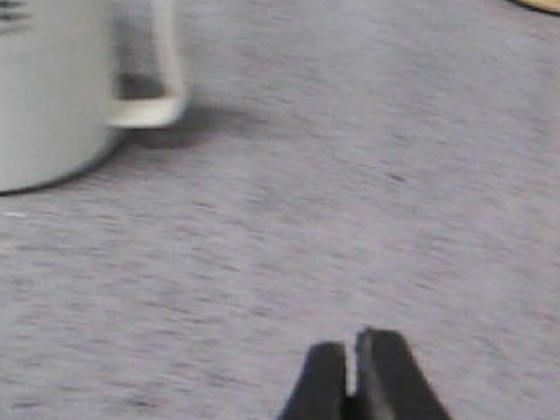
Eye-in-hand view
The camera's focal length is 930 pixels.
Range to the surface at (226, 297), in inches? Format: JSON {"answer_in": 11.7}
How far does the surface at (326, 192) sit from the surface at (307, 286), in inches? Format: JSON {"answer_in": 2.2}
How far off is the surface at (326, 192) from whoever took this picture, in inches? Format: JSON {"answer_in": 13.6}
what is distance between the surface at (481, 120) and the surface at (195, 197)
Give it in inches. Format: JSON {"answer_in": 5.0}
